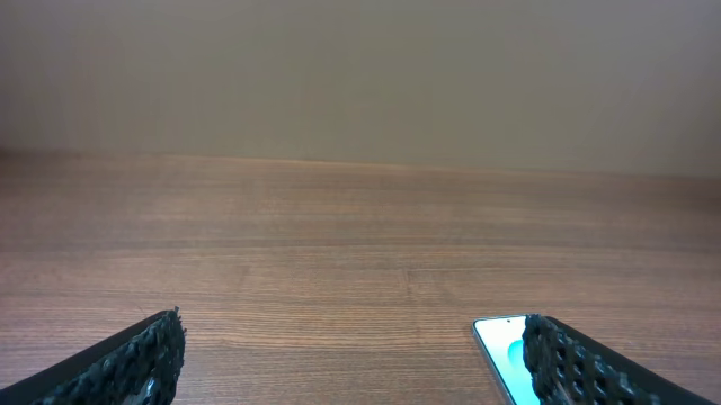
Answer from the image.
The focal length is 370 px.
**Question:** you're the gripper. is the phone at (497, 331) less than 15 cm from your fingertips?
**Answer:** no

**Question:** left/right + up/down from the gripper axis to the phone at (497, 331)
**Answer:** 11.7 cm right, 16.3 cm down

